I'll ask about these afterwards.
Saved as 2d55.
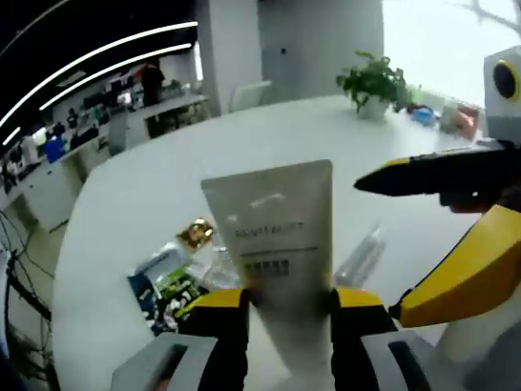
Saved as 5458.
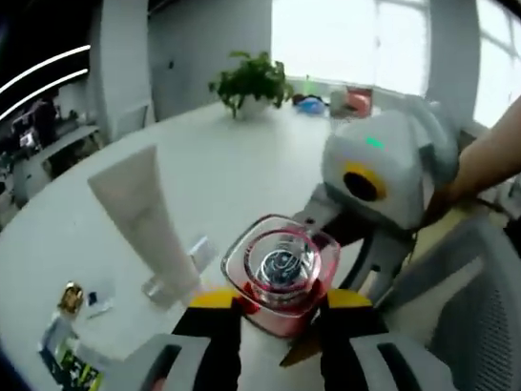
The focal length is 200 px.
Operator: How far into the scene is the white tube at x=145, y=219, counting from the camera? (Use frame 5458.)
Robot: about 0.143 metres
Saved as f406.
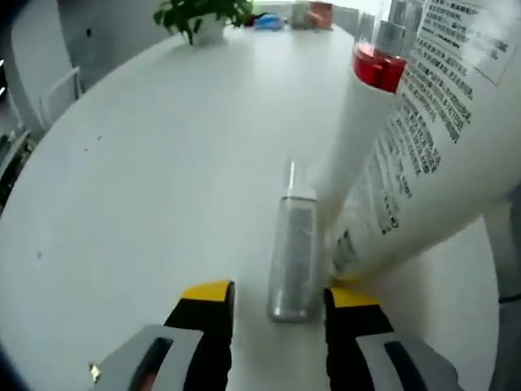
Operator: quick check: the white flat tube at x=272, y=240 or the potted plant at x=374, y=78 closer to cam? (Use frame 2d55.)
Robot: the white flat tube
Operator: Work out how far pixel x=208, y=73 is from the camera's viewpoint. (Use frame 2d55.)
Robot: about 2.467 metres
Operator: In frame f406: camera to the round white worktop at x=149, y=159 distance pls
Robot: about 0.224 metres
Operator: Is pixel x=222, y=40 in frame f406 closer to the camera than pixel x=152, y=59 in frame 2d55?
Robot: yes
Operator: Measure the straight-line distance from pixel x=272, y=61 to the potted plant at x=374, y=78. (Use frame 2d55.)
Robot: about 3.029 metres
